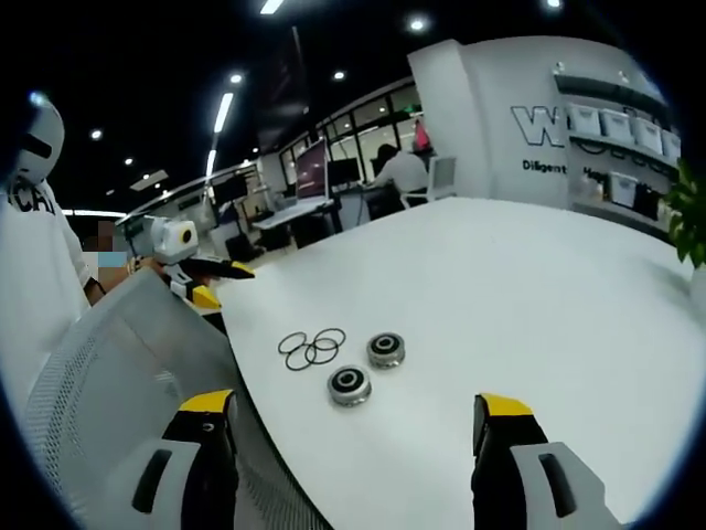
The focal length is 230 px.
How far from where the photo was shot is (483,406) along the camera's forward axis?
83 millimetres

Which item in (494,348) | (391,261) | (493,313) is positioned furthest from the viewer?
(391,261)

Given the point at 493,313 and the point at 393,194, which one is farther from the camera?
the point at 393,194

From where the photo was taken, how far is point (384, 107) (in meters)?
3.15

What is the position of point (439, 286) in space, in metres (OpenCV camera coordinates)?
(0.135, 0.010, 0.362)

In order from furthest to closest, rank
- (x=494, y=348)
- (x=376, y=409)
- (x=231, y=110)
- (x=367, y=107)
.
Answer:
1. (x=367, y=107)
2. (x=231, y=110)
3. (x=494, y=348)
4. (x=376, y=409)

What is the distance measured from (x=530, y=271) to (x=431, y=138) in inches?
95.59

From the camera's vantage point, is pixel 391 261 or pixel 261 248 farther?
pixel 261 248

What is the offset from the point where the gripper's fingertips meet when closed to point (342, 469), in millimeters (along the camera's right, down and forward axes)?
(-15, 88, 15)

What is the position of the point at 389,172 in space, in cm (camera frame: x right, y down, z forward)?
(31.8, -100.9, 200.8)

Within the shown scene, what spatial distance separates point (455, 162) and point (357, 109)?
2.76 m

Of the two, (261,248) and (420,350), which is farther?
(261,248)

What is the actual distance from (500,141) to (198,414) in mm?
2744

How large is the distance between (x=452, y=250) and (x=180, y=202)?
18.855ft

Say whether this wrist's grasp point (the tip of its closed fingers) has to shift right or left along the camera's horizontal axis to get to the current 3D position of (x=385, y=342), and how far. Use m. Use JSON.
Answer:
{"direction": "right", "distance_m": 0.028}

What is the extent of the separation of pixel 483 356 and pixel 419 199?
1953 mm

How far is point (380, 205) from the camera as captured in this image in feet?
7.12

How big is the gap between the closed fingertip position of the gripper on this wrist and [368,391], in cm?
9.0

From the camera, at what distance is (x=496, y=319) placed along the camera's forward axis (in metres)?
0.26

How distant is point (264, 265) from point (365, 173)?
158.90 inches

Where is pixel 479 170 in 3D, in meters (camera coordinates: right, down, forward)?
(1.269, -1.132, 1.970)

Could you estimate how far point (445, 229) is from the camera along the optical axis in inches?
24.87

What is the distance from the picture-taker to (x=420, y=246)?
1.769 ft

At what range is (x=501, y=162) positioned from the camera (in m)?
1.86

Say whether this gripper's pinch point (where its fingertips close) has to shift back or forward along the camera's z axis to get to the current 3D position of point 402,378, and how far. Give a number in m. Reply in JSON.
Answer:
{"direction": "forward", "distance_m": 0.093}

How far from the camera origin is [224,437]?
65 mm

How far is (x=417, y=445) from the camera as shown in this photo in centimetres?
14.9
